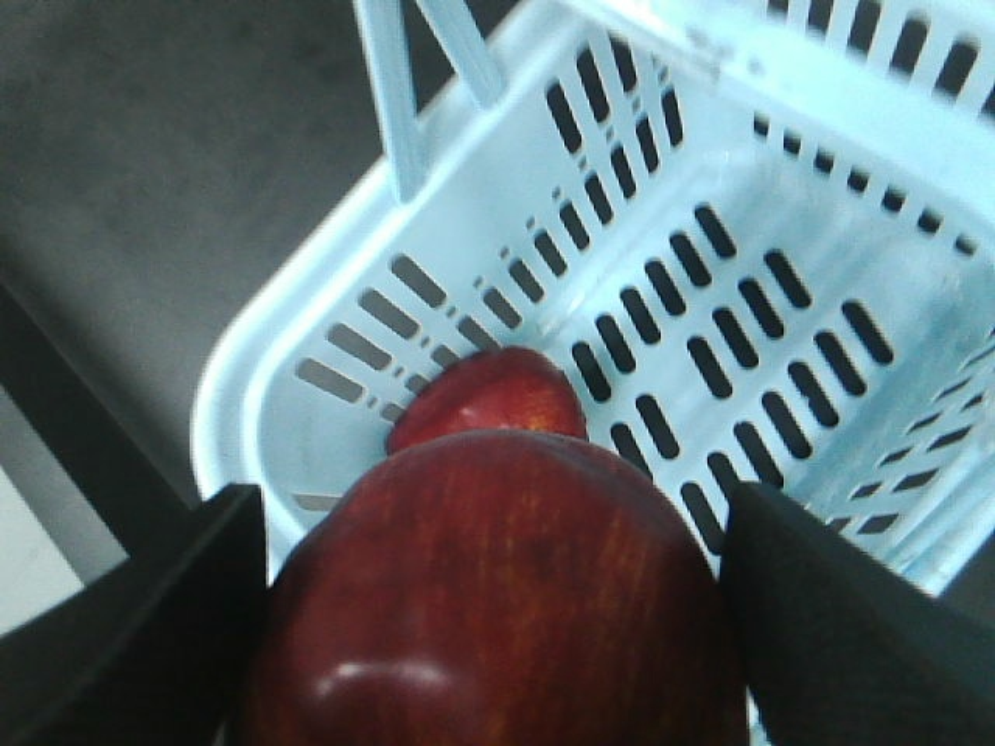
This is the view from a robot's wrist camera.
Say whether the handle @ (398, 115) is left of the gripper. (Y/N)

Y

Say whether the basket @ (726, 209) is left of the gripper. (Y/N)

N

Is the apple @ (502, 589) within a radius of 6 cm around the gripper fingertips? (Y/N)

Y

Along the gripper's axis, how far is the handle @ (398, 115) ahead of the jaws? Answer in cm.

13.3

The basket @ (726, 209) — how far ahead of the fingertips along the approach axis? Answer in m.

0.269

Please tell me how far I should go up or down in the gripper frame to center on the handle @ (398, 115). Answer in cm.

up by 5.4

